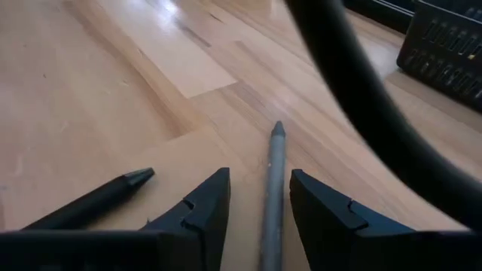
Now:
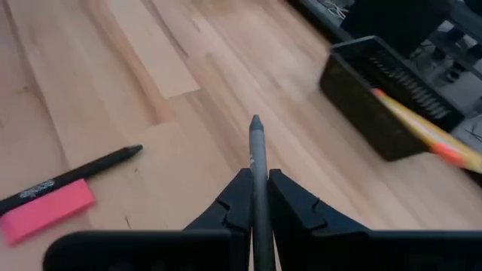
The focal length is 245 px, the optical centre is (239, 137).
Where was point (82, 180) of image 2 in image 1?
out of view
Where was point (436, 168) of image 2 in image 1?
out of view
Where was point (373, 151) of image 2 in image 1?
out of view
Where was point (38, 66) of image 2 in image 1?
out of view
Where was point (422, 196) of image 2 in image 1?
out of view
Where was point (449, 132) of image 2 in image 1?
out of view
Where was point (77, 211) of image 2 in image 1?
out of view
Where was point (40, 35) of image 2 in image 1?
out of view
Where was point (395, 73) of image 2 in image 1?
out of view
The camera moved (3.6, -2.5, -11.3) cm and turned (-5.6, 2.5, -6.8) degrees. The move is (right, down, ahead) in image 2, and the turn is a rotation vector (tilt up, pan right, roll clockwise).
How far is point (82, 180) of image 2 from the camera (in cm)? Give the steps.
Match in image 1: out of view, so can't triangulate
Depth by eye ≈ 17.3 cm
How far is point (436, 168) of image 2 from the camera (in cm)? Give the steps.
Match in image 1: out of view, so can't triangulate
Depth by eye ≈ 30.2 cm
